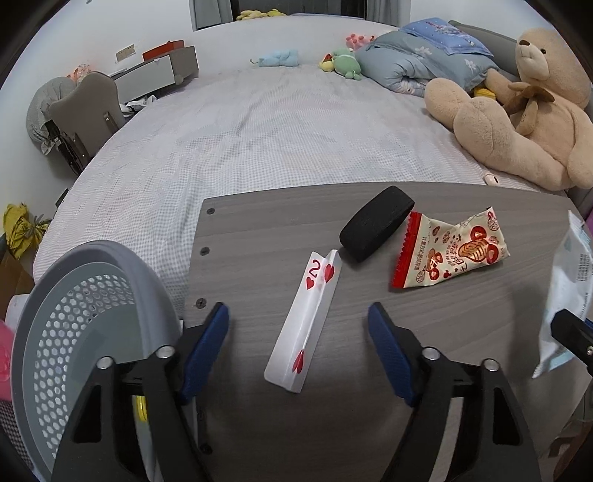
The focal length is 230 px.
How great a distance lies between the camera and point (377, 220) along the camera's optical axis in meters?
0.130

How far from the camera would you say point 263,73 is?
0.931 m

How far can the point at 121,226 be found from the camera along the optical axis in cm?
31.7

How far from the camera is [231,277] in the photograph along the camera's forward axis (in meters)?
0.148

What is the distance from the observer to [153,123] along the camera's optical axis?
608 mm

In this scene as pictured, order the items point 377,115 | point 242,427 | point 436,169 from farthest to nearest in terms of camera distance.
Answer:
1. point 377,115
2. point 436,169
3. point 242,427

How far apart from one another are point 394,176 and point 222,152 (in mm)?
343

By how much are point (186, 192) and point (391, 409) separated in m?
0.404

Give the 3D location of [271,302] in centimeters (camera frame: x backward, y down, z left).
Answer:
(-13.8, 3.0, 1.6)

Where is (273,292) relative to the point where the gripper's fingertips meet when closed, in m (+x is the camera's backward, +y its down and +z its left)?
(-0.011, -0.010, 0.015)

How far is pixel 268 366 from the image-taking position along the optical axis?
0.106 metres

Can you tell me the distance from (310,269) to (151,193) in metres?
0.383

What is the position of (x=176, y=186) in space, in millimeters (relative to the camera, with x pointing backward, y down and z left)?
(-364, -122, 221)

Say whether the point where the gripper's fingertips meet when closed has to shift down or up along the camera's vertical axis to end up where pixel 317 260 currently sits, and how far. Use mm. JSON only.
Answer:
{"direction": "up", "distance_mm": 30}

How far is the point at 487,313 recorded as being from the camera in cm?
12.2

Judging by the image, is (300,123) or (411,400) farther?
(300,123)

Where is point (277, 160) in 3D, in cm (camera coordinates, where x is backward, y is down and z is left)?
(-39.5, -17.0, 3.8)

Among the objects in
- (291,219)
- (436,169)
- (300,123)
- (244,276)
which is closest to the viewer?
(244,276)

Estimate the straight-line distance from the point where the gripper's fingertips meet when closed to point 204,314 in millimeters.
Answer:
59

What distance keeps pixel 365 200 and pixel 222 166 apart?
1.011 feet

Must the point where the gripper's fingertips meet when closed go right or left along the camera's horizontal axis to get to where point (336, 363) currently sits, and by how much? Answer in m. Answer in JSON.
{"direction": "right", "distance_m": 0.022}

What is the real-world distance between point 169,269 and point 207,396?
21.4cm

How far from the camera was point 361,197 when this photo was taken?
189 mm

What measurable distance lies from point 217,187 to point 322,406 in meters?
0.351

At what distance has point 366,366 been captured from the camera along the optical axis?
0.371 ft

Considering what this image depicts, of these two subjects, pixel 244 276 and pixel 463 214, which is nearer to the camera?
pixel 244 276

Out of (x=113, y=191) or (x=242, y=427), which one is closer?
(x=242, y=427)
